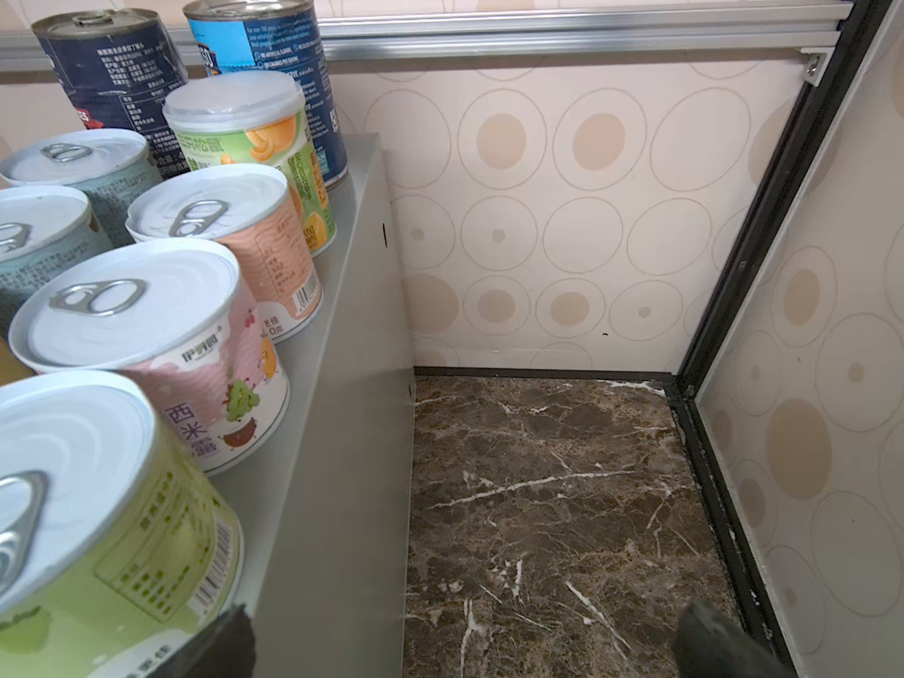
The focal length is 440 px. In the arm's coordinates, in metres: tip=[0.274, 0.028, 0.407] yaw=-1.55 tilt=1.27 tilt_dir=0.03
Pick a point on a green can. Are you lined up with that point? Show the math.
Green can: pixel (25, 534)
Where the gripper would land, going straight down: below the picture
Offset right in the picture: about -0.100 m
Offset up in the picture: about 0.016 m
Picture right, in the arm's axes = (cos(yaw), sin(yaw)) = (cos(-1.55), sin(-1.55)) = (0.021, -1.000)
Picture up, in the arm's axes = (-sin(yaw), cos(yaw)) = (1.000, 0.021)
Move = offset right * picture right + offset up * picture up = -0.100 * (0.021, -1.000) + 0.016 * (1.000, 0.021) = (0.014, 0.100) m
Goal = tip + move = (0.274, 0.028) + (0.014, 0.100) = (0.288, 0.128) m
Length of the move = sqrt(0.014^2 + 0.100^2) = 0.101 m
Lined up (within 0.02 m)? 0.101 >= 0.02, so no
